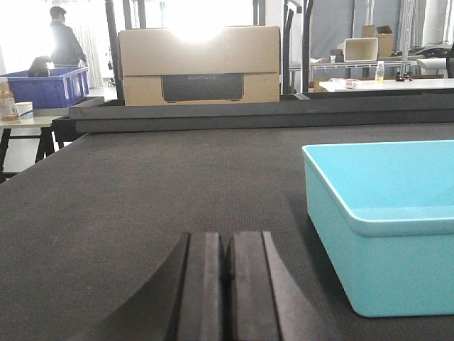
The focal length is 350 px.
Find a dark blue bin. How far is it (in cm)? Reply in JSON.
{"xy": [49, 87], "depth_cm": 158.4}
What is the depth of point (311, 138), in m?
0.92
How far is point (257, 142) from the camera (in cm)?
90.0
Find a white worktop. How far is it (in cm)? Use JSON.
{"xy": [383, 84], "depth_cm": 239.3}
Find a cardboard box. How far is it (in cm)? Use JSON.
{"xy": [199, 65], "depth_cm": 102.6}
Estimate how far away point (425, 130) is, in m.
0.96
